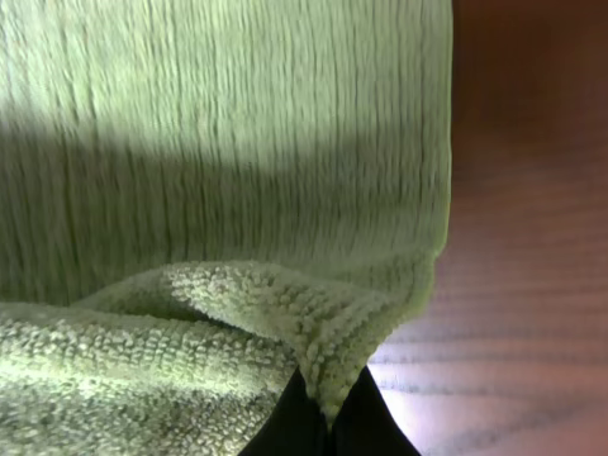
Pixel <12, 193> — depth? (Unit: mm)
166 mm
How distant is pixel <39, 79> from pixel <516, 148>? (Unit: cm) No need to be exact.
17 cm
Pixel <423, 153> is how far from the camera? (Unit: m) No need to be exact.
0.14 m
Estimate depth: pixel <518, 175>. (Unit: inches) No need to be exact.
5 in
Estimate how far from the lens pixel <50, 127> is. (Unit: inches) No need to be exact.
6 in
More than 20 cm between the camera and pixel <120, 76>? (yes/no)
No
